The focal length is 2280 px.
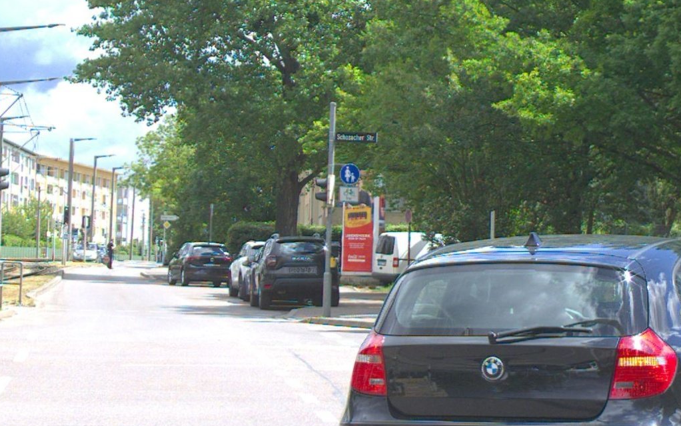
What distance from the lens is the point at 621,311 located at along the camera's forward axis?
31.9 ft

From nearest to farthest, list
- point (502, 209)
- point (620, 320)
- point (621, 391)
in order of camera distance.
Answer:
point (621, 391) < point (620, 320) < point (502, 209)

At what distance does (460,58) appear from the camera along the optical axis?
161 ft

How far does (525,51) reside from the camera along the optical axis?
43440 mm

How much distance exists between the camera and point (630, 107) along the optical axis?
42015 mm

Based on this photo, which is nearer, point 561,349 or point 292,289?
point 561,349

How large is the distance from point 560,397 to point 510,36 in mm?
34475

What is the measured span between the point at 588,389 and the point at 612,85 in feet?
110

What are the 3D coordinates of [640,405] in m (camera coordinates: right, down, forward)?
(1.25, 0.79, 9.52)

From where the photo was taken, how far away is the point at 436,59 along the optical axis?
163ft

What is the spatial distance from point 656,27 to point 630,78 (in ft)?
4.43

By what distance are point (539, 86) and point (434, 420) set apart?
33.2 metres

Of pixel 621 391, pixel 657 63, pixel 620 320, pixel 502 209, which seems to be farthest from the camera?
pixel 502 209

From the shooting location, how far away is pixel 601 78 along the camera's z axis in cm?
4309

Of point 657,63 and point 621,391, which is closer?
point 621,391

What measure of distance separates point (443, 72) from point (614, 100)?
311 inches

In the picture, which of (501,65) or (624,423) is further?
(501,65)

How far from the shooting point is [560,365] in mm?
9420

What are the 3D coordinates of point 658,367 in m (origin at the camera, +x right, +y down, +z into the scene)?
(1.32, 0.64, 9.50)

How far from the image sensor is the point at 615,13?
4405 cm

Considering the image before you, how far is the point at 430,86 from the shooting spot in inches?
1856

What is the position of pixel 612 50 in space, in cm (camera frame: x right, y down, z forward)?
(526, -312, 4435)

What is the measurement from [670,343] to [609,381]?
369 millimetres
